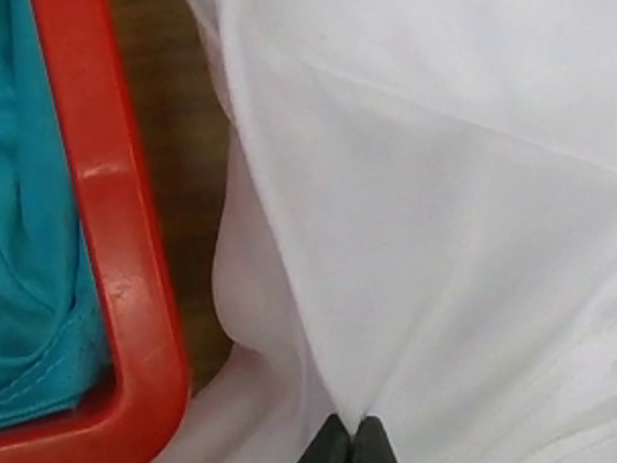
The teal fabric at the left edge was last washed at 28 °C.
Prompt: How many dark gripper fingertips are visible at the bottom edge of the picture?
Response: Two fingertips

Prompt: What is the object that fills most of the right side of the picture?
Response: It is a white cloth.

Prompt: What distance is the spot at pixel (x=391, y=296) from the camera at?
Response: 20.4 centimeters

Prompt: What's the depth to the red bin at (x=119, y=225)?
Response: 16.1 centimeters

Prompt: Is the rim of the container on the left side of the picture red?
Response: Yes, the rim of the container is red.

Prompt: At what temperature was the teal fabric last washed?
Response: 28 °C

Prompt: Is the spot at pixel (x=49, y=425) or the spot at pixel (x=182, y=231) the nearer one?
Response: the spot at pixel (x=49, y=425)

